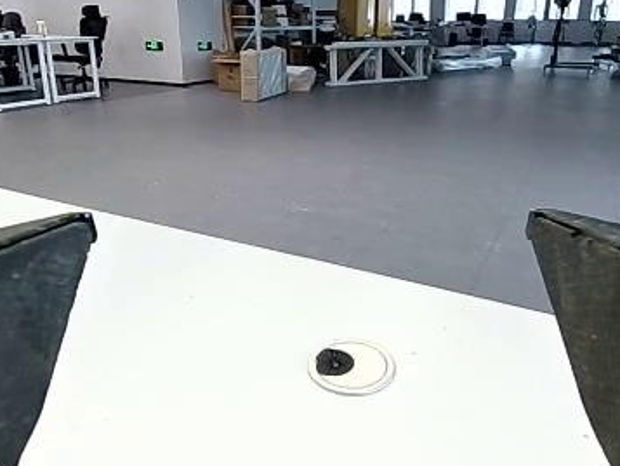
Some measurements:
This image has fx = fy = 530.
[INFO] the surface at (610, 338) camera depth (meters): 0.08
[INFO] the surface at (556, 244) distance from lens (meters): 0.09
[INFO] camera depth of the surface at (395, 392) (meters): 0.34
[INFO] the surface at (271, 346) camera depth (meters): 0.38
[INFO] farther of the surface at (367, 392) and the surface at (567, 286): surface at (367, 392)
